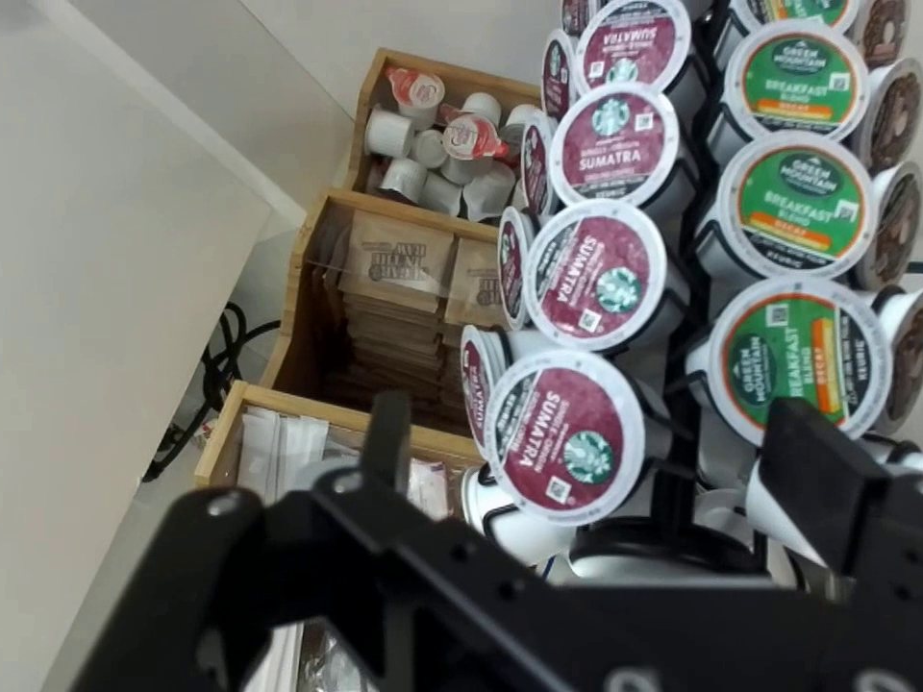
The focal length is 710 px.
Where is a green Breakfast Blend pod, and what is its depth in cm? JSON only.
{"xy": [801, 350], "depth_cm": 19.8}
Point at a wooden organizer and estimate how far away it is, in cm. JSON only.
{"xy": [323, 207], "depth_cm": 42.3}
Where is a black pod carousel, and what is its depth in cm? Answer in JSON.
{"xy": [675, 505], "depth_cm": 22.9}
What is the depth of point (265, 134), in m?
0.492
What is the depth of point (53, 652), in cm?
36.6
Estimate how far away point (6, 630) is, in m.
0.351
